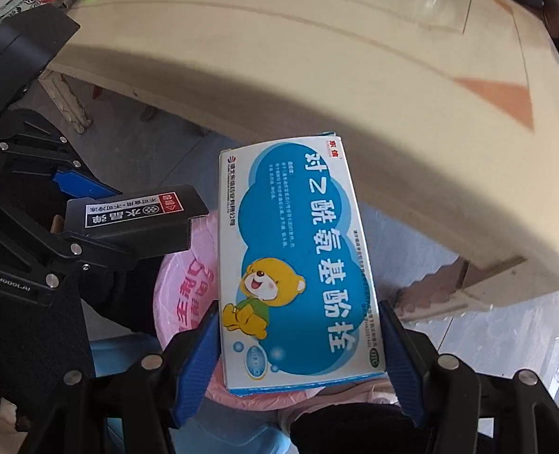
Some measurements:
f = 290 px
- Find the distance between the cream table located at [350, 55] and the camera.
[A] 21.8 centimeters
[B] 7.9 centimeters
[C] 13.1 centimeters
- A
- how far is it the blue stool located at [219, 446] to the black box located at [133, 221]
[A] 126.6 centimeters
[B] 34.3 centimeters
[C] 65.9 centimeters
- B
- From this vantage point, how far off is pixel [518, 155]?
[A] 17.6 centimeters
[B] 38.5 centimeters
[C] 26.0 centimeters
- A
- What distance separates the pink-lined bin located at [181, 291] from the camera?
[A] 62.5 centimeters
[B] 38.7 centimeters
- B
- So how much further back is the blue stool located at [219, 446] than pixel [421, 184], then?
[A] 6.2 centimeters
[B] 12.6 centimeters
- B
